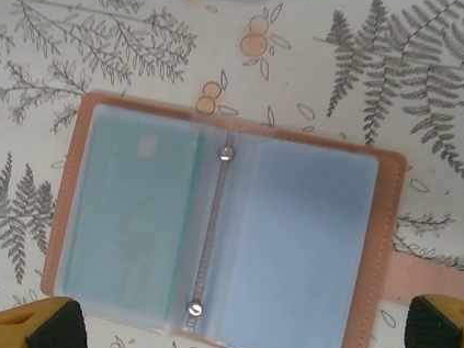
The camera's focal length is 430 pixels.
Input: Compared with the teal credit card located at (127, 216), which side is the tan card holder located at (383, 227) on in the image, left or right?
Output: Right.
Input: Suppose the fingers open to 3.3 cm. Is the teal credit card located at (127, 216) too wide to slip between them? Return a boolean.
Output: True
